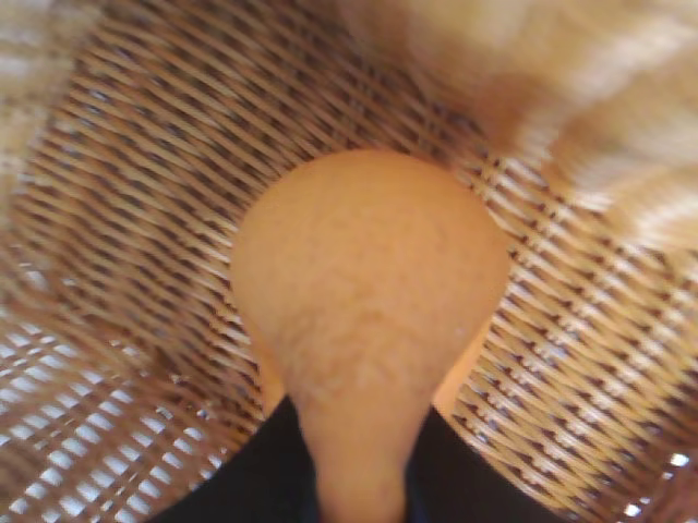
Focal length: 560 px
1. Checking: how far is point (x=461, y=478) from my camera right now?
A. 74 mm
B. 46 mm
A. 74 mm
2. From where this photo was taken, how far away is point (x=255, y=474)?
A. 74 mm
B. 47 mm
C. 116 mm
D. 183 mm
A. 74 mm
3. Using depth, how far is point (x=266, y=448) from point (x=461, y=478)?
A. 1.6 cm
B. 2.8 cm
B. 2.8 cm
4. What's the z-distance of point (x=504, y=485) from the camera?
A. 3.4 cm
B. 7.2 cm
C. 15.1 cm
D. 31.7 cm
B. 7.2 cm
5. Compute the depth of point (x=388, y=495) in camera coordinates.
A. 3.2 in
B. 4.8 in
A. 3.2 in
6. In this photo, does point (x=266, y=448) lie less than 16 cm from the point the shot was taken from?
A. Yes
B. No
A. Yes
